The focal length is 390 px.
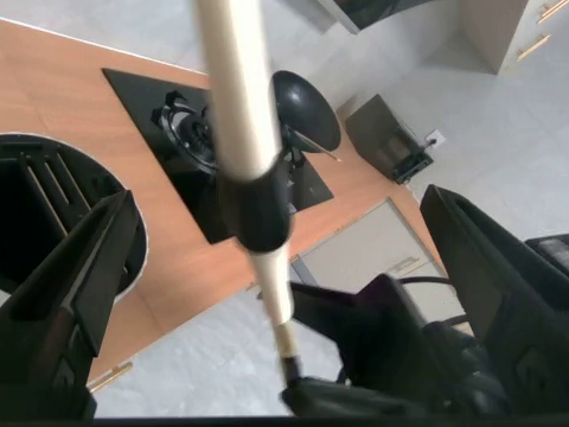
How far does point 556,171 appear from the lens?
1.735 m

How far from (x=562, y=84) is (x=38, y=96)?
6.368ft

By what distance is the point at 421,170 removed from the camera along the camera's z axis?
6.095 ft

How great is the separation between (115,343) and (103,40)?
576 millimetres

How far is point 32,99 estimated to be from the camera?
537mm

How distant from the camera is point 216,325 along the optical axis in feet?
5.607

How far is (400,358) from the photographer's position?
0.666ft

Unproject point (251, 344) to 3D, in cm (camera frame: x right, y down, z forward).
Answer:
(-16.2, 63.6, 186.4)

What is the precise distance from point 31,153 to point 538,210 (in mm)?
1994

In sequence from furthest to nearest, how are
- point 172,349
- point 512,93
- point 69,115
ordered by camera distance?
point 512,93
point 172,349
point 69,115

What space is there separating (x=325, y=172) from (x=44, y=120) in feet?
2.969

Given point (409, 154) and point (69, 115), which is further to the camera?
point (409, 154)

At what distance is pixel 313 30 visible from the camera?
1103mm

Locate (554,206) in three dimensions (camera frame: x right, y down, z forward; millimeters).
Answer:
(1163, -28, 1760)

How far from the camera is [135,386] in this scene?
4.228ft

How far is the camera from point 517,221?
1789 mm

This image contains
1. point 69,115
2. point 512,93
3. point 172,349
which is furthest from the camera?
point 512,93

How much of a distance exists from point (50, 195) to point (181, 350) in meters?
1.391

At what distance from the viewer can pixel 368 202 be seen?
1.456 m

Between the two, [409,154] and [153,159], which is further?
[409,154]

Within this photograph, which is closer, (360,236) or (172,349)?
(172,349)

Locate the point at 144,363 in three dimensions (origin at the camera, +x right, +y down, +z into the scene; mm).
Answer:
(-505, 538, 1340)

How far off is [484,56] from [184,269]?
5.775 feet
